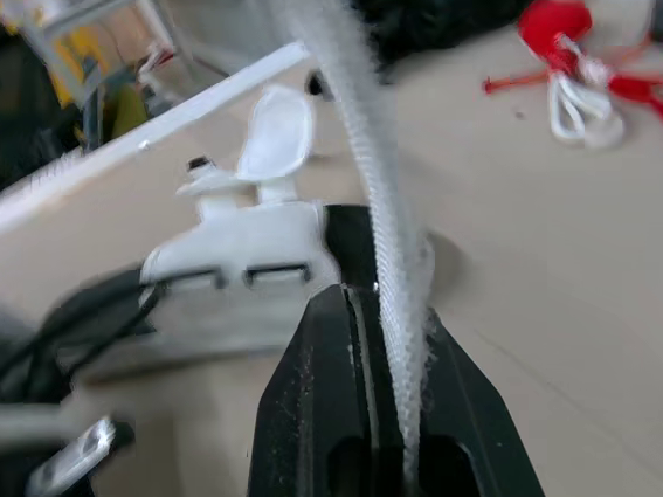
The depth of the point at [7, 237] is 21 inches.
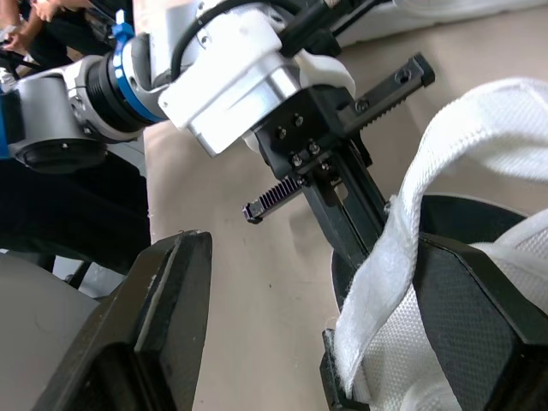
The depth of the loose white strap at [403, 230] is 3 inches.
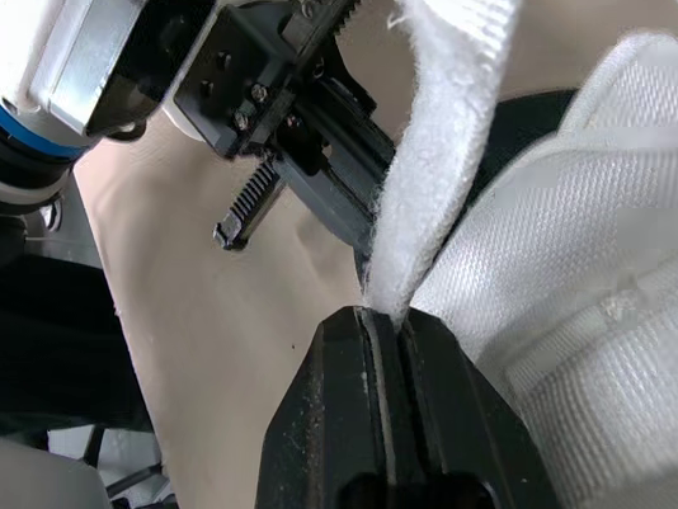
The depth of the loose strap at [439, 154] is 3 inches.
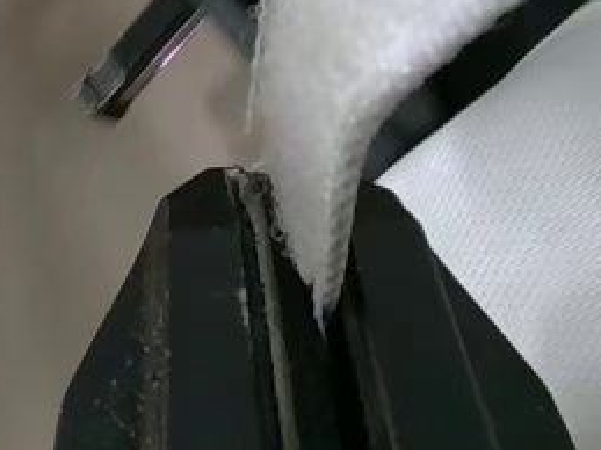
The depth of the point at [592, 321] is 7 inches.
